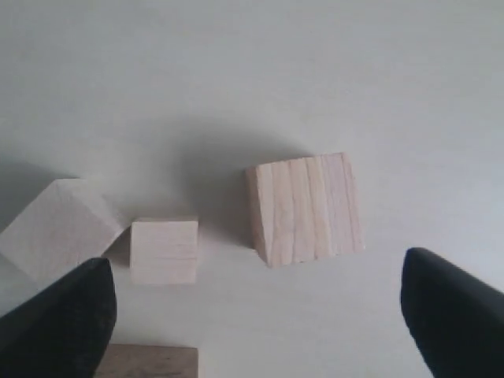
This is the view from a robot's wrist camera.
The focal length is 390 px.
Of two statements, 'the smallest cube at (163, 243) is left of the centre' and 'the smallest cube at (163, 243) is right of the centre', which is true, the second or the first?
the first
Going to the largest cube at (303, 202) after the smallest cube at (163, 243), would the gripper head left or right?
right
